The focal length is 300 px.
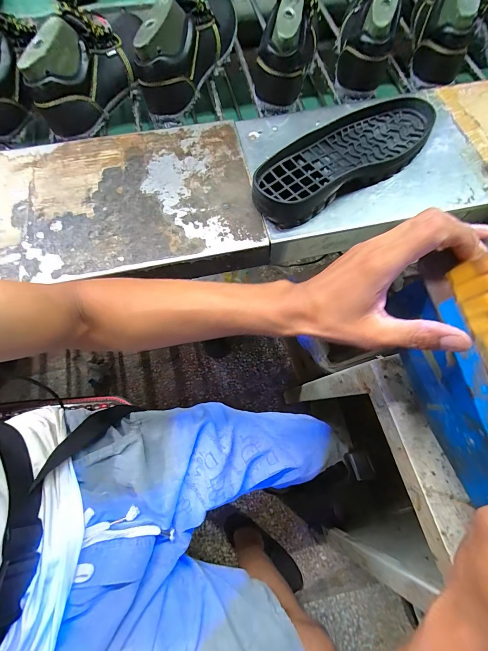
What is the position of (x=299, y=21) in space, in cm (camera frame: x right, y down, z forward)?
(7.6, -41.8, 41.3)

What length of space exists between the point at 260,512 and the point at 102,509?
651 millimetres

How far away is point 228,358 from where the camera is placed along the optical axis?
3.475ft

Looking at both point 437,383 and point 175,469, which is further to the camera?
point 175,469

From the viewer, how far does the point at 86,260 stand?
36.8 centimetres

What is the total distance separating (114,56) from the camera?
476mm

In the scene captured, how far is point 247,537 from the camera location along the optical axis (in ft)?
2.384

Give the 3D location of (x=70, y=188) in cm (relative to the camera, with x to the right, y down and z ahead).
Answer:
(-23.5, -18.6, 40.8)

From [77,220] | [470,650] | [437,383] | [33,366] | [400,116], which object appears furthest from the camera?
[33,366]

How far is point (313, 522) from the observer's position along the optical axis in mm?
872

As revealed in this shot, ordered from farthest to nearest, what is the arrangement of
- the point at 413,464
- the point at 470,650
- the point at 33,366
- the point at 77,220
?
the point at 33,366, the point at 77,220, the point at 413,464, the point at 470,650

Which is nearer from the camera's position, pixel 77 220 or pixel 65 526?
pixel 65 526

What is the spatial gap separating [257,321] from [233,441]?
0.253 metres

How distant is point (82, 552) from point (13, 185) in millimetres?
479

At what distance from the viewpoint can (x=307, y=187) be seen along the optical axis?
0.383 m

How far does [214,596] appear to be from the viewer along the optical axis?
1.388 ft

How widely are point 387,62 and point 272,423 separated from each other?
634 mm

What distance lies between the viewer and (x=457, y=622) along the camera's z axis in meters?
0.174

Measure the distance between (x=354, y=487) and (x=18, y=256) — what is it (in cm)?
91.4

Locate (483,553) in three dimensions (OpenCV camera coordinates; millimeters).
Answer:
(129, 123, 162)

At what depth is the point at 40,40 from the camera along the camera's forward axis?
0.406 meters

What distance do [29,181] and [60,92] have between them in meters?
0.142

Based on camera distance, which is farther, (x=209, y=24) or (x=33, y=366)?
(x=33, y=366)
